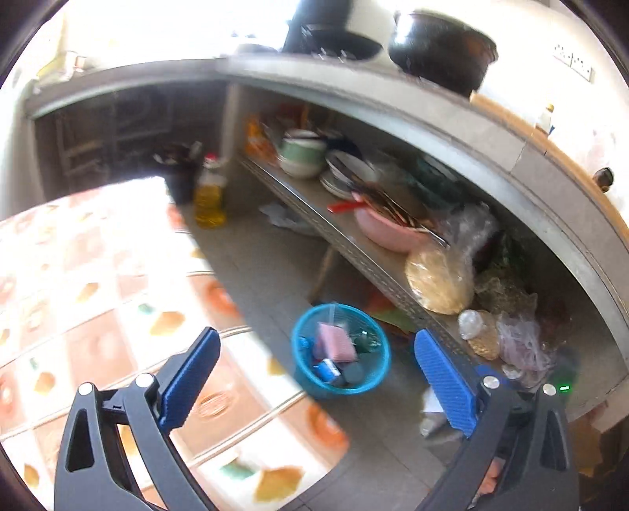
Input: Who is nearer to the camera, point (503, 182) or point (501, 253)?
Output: Point (503, 182).
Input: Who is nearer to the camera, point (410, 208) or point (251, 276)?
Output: Point (410, 208).
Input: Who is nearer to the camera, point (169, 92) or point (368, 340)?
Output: Point (368, 340).
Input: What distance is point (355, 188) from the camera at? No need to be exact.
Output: About 529 millimeters.
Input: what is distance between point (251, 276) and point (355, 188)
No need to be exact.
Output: About 543 millimeters.
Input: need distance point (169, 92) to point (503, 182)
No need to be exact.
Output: About 1395 millimeters.
